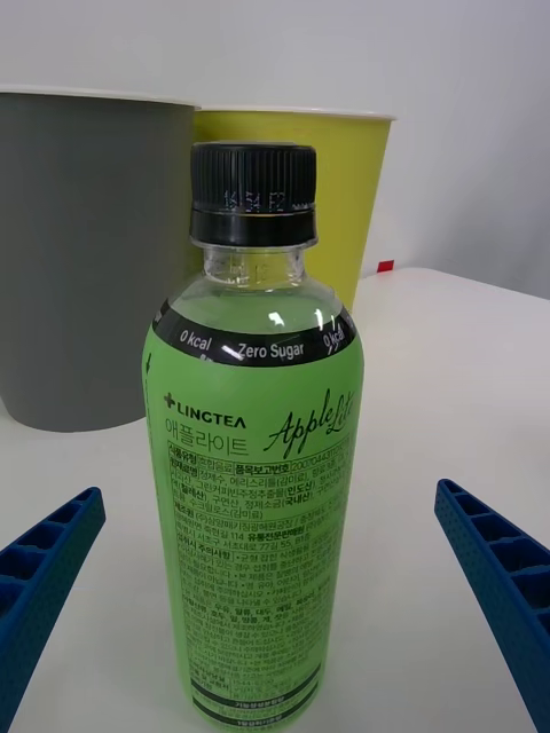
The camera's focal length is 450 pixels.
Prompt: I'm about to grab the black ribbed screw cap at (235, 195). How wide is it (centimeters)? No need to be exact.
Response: 3 centimeters

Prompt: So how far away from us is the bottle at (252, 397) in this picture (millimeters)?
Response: 103 millimeters

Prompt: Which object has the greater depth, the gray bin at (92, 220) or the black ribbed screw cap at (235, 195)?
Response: the gray bin

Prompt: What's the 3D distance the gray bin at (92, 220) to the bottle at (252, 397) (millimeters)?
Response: 226 millimeters

